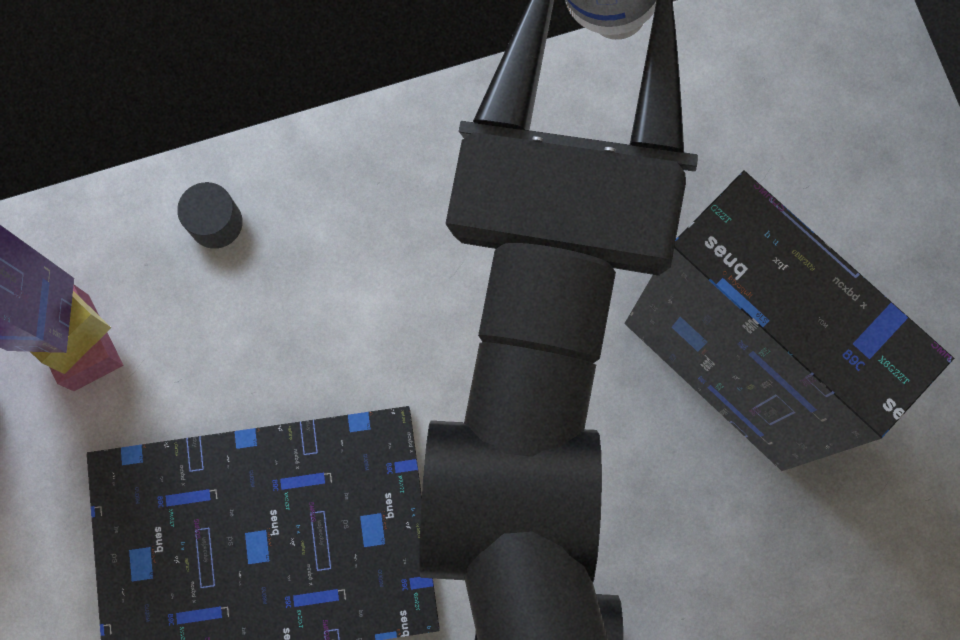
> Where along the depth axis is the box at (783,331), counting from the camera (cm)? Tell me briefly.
Its depth is about 63.1cm.
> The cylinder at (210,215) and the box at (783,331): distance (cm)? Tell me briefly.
About 40.9cm, straight-line.
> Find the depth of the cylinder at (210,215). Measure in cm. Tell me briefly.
Its depth is about 82.8cm.
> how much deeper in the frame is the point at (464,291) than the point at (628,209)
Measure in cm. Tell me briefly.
By about 31.6cm.
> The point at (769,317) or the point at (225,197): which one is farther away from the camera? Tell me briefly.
The point at (225,197) is further.
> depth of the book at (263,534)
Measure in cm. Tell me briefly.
Looks like 80.3cm.
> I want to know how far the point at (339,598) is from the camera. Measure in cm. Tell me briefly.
It's roughly 79.5cm from the lens.
